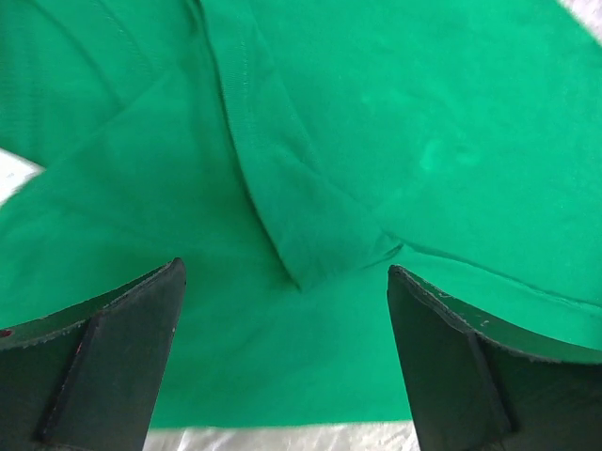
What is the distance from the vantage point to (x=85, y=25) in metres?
0.15

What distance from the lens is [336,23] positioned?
0.664 feet

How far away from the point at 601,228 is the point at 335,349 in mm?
324

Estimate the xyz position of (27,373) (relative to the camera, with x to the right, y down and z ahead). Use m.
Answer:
(-0.048, 0.026, 0.065)

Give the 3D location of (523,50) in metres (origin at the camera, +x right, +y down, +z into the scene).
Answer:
(0.172, -0.136, 0.279)

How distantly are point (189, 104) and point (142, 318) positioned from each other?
0.347 ft

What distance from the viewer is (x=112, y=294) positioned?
0.349 feet

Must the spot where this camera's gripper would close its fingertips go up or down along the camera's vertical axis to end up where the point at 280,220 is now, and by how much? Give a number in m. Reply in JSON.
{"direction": "up", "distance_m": 0.022}

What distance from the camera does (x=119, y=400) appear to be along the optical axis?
9.7cm

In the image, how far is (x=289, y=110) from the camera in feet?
0.64

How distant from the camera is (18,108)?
14.4 centimetres

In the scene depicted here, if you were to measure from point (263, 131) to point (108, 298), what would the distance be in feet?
0.39

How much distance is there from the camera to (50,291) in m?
0.16

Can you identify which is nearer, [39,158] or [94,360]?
[94,360]

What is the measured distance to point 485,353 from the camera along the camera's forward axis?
0.07m

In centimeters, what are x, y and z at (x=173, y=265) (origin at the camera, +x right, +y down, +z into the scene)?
(-4.8, 1.4, 14.0)

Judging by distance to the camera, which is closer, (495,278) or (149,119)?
(149,119)

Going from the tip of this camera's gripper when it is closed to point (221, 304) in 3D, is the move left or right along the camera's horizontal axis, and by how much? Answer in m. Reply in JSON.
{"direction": "left", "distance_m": 0.035}

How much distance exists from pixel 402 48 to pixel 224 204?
0.483 feet

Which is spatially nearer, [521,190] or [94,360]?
[94,360]

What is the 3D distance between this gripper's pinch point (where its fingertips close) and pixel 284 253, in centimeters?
5.6

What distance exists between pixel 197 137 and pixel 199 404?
0.454 ft

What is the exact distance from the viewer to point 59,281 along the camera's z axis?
15.8cm

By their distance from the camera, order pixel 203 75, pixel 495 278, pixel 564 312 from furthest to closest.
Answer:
pixel 564 312, pixel 495 278, pixel 203 75

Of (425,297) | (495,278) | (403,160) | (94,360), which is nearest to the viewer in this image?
(94,360)

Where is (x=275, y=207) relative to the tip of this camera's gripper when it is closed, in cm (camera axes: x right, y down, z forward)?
(-0.7, -2.9, 5.0)

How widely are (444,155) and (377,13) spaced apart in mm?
102
